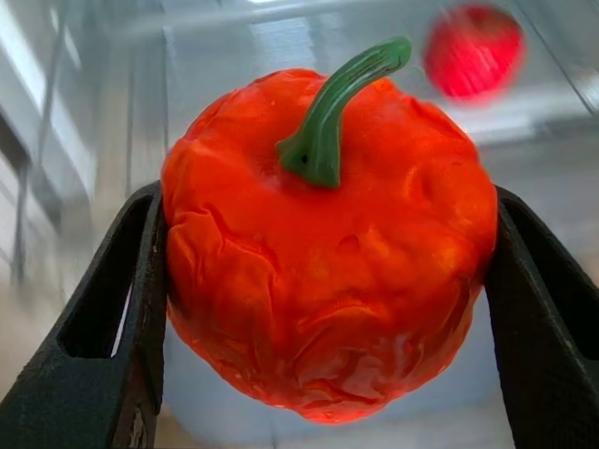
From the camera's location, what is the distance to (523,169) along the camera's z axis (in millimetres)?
504

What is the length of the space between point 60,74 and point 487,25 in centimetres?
33.2

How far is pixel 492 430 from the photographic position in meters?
1.119

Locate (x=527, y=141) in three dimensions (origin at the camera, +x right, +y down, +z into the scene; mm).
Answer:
(217, -80, 522)

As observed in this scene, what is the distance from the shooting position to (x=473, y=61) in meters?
0.419

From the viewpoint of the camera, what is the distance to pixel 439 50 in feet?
1.419

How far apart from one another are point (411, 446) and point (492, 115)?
0.815 meters

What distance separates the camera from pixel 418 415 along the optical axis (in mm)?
1136

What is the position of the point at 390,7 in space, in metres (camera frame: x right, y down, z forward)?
(0.082, -0.196, 0.487)

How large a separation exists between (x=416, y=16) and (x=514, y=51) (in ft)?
0.327

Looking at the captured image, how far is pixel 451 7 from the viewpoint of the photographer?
1.568 ft

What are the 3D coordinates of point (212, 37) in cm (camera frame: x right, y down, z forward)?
(-7.7, -16.3, 46.6)

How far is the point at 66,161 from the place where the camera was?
46.1 cm

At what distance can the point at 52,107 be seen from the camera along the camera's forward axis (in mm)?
419

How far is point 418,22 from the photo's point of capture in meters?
0.480

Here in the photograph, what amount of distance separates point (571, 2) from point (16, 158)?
50.1cm
